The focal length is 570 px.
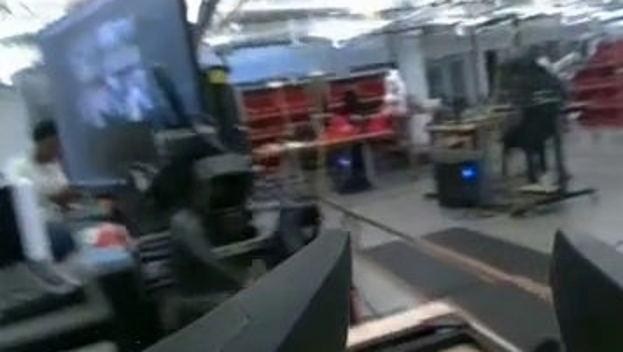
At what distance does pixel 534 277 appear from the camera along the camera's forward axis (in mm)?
3222

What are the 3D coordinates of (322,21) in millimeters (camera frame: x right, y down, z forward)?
(126, -1527, 5587)

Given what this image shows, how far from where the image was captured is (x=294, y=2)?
5.556m

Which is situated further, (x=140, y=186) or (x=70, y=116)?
(x=70, y=116)

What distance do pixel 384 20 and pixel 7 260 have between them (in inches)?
173.63

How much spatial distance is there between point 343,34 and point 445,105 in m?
1.251

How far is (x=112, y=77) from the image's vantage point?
1.261 metres

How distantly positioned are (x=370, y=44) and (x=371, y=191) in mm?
1632

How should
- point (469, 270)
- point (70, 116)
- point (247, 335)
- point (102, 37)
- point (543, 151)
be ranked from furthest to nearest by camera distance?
point (543, 151) → point (469, 270) → point (70, 116) → point (102, 37) → point (247, 335)

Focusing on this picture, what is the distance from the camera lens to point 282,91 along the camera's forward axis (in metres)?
5.806

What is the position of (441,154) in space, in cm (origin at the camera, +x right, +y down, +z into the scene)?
(124.3, -20.1, 524.8)

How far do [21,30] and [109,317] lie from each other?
460.0 cm

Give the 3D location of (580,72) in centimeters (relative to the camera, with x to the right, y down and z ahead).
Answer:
(272.2, -105.0, 536.1)

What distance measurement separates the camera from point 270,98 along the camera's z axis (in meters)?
5.832

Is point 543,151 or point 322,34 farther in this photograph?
point 322,34

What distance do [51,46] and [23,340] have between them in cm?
75.8

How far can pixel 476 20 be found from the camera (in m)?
5.399

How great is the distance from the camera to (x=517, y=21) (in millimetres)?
5345

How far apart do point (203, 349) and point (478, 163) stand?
207.76 inches

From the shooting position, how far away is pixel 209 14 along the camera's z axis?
5.415m

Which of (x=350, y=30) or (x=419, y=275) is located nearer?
(x=419, y=275)

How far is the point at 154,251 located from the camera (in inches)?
21.38

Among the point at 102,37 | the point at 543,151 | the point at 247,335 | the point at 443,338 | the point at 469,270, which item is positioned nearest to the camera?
the point at 247,335
